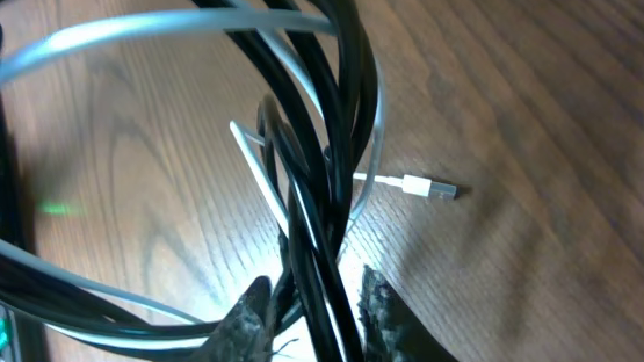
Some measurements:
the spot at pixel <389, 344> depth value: 0.068 metres
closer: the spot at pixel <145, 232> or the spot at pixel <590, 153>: the spot at pixel <590, 153>
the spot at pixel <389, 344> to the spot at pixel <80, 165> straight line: 0.382 metres
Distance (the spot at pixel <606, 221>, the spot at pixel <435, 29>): 0.129 metres
